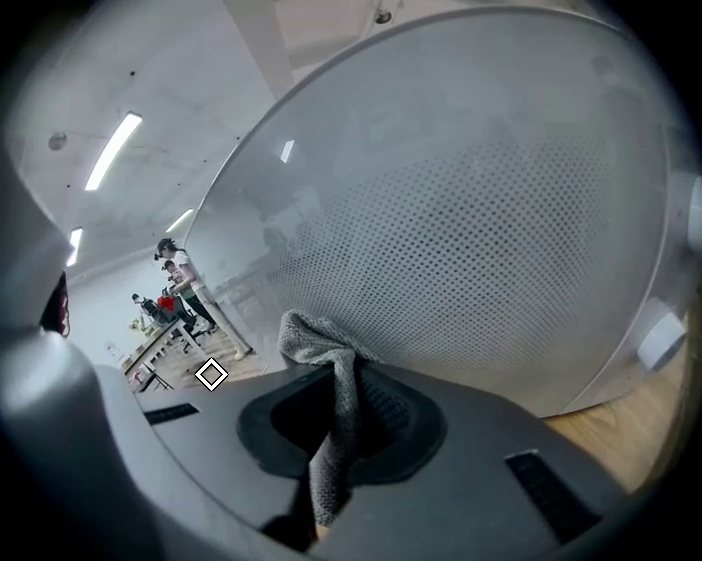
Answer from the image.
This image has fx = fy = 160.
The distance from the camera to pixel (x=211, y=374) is 1.52 m.
